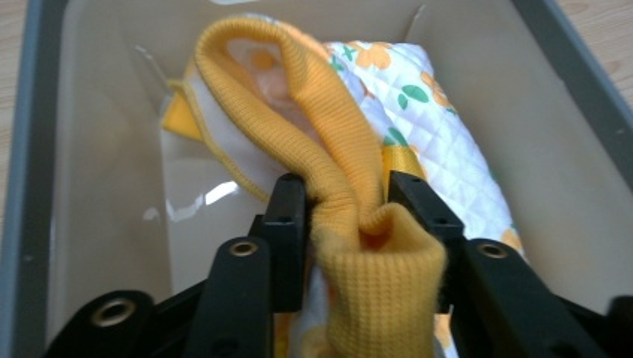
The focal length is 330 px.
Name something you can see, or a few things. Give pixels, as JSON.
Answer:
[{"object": "yellow ribbed cuff", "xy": [351, 224]}]

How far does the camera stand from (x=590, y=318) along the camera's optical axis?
0.062m

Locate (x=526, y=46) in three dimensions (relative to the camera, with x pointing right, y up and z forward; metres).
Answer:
(0.091, 0.057, 0.139)

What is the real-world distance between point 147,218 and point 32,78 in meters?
0.072

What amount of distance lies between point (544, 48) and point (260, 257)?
0.142 meters

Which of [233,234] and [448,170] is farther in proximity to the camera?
[233,234]

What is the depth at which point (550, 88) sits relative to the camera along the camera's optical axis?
132mm

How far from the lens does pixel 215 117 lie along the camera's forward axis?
112 millimetres

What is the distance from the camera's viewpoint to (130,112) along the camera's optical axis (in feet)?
0.526

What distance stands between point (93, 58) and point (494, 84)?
0.184 meters

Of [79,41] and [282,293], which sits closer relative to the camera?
[282,293]

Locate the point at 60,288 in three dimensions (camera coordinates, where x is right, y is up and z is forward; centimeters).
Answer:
(-7.5, -3.2, 9.4)

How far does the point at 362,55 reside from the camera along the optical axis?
0.161 metres

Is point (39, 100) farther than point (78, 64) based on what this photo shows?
No

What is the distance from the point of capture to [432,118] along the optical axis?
153mm

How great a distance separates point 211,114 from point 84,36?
0.071 m

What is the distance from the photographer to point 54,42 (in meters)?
0.117

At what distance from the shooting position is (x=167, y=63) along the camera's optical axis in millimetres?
181
